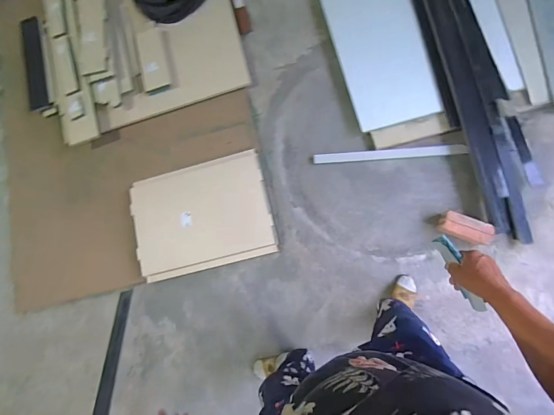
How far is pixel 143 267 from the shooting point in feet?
4.069

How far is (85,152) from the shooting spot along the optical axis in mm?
1379

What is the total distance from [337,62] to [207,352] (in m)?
1.261

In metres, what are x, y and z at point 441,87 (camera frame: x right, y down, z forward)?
(0.607, -0.441, 1.178)

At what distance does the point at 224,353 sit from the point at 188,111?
96.4cm

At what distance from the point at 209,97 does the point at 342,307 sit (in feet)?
3.235

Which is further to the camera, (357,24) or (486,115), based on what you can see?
(357,24)

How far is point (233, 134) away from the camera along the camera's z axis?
4.297 feet

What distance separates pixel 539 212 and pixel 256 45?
125.2cm

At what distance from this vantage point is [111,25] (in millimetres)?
1285

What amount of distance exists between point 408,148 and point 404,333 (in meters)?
0.849

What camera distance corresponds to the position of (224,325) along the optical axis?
4.122ft

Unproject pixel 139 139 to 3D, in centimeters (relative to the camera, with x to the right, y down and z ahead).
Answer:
(-57.3, -28.2, 133.3)

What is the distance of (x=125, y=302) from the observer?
85.8 cm

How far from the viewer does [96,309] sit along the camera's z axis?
4.485 ft

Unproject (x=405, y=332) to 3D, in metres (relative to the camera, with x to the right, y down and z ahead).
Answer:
(0.235, 0.230, 0.586)

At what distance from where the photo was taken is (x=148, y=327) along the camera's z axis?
1.266m

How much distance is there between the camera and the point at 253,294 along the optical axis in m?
1.250

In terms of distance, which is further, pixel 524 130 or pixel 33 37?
pixel 33 37

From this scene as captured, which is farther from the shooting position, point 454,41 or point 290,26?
point 290,26

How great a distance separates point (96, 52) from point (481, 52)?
57.91 inches
